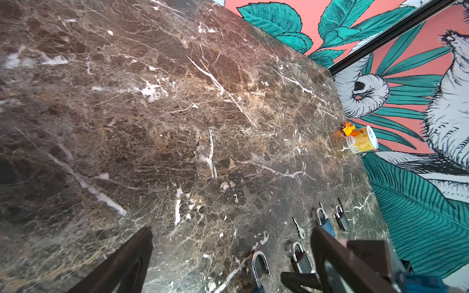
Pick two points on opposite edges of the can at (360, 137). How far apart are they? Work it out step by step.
True size ≈ 7.1 cm
Edge pixels: (358, 129), (365, 151)
Size in the image = √((365 − 358)² + (151 − 129)²) = 23 px
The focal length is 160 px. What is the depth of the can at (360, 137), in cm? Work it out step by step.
Depth = focal length × true size ÷ size in the image = 160 × 7.1 ÷ 23 = 49.4 cm
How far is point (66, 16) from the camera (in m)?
0.190
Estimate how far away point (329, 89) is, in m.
0.623
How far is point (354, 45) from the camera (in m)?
0.647
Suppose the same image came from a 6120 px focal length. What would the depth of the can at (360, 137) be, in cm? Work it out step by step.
Depth = focal length × true size ÷ size in the image = 6120 × 7.1 ÷ 23 = 1889.2 cm
